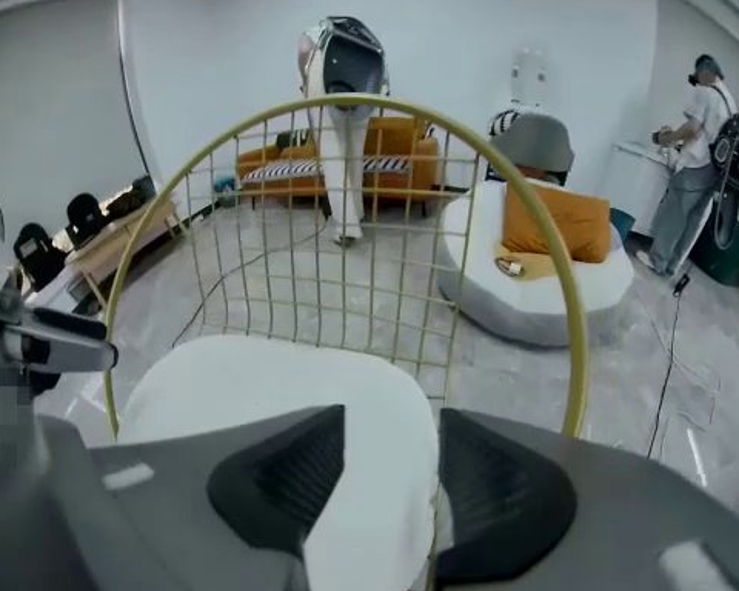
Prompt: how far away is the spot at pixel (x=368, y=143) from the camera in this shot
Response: 1.79 m

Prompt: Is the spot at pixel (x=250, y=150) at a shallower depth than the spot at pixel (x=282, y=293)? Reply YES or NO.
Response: NO

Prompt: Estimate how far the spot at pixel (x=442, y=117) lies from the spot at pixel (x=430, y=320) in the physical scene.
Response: 0.85 m

